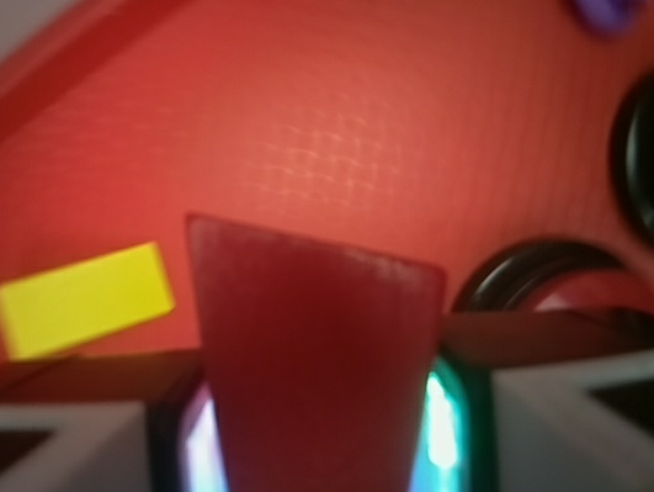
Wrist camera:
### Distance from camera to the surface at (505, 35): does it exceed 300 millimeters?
No.

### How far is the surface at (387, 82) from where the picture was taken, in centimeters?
~15.1 centimeters.

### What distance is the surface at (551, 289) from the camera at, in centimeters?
~13.3 centimeters.

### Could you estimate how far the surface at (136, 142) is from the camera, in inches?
~5.9 inches.

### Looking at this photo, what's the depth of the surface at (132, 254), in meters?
~0.147 meters.

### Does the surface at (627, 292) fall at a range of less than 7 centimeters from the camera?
No.

